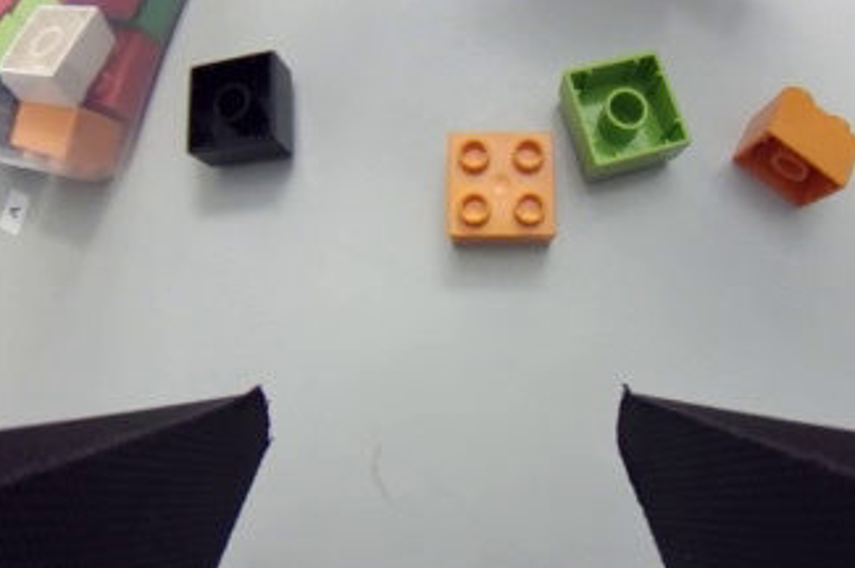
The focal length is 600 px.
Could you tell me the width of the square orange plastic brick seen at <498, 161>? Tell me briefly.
About 0.031 meters, judging by the image.
